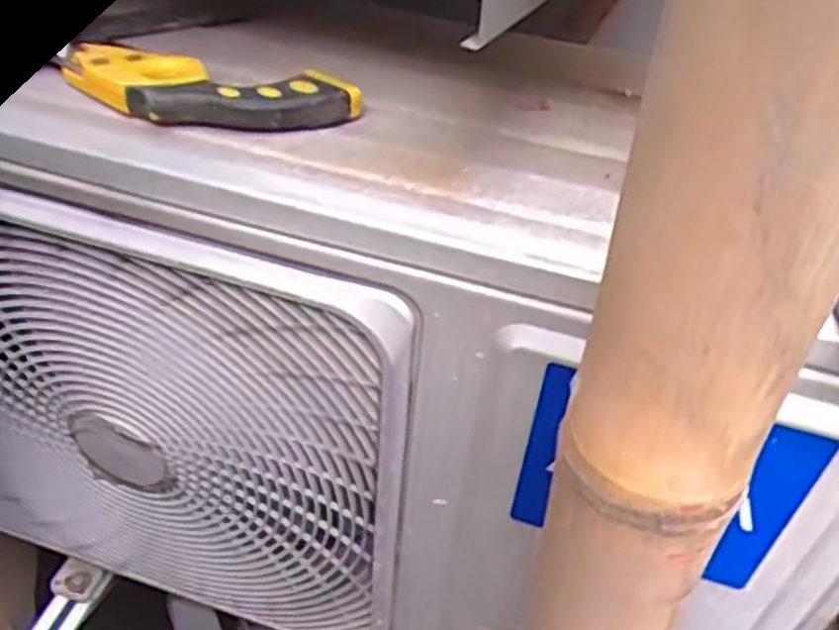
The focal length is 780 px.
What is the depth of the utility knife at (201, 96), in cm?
45.1
